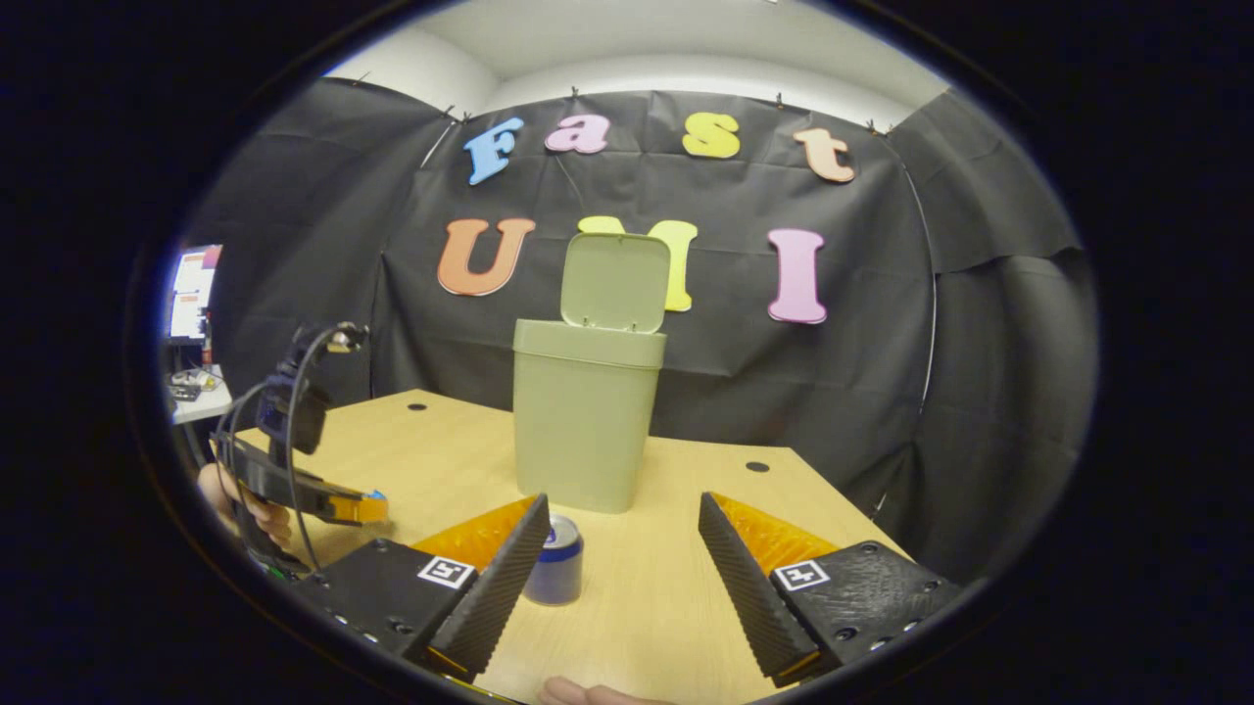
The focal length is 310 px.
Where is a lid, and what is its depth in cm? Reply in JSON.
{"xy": [615, 272], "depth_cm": 54.2}
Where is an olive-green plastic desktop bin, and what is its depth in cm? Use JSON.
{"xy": [590, 353], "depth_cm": 36.9}
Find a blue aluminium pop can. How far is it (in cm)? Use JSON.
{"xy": [551, 588], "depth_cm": 19.3}
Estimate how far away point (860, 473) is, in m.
0.710
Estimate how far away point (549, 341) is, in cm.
37.3
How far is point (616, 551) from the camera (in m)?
0.323
